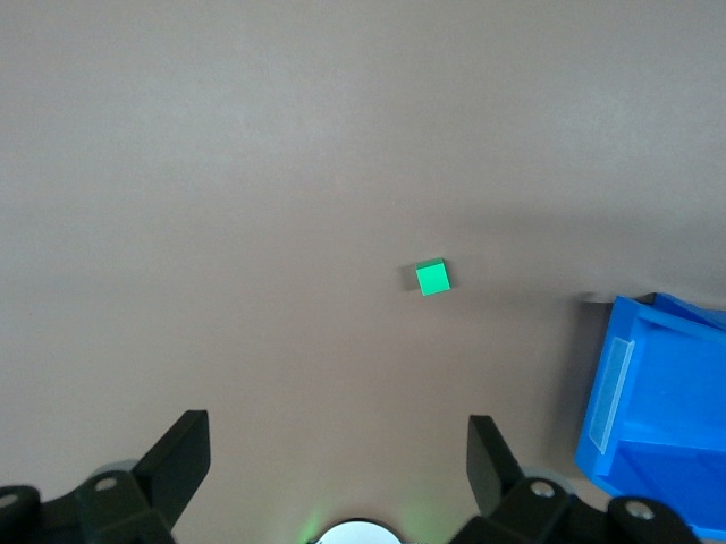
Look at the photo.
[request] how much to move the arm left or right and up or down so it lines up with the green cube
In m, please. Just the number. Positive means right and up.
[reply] (0.091, 0.035)
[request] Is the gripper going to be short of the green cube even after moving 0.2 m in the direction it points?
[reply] yep
